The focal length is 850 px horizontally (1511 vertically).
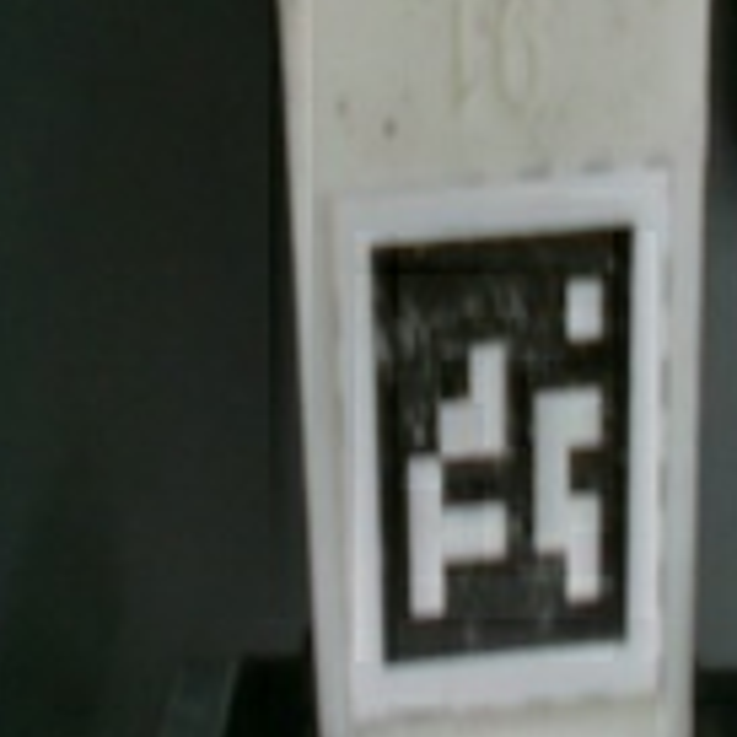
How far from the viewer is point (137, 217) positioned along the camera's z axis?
124 mm

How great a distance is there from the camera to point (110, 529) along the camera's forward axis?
13.5cm

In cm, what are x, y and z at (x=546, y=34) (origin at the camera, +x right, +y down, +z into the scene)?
(1.3, -1.4, 6.1)

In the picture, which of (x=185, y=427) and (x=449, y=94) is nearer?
(x=449, y=94)

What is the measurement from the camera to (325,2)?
62 mm

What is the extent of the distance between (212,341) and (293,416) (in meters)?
0.013

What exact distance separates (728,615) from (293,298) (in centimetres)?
7.4

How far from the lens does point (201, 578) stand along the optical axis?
0.136 meters

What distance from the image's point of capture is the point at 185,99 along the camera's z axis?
0.395 feet

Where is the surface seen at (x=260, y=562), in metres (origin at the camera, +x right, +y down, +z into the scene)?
(-0.016, 0.017, 0.135)

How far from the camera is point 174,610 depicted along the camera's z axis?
13.8cm

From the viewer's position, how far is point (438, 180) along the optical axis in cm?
6.4

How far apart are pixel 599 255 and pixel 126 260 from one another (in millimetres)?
81

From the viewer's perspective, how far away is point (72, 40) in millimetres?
119

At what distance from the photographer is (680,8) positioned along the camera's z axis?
2.36 inches

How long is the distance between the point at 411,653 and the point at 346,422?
13 mm

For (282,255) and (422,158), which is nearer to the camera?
(422,158)

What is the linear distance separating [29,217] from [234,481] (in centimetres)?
3.6

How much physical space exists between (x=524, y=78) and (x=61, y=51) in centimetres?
8.0

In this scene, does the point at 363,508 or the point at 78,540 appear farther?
the point at 78,540

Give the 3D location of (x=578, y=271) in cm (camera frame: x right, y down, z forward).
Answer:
(1.6, -0.4, 6.4)
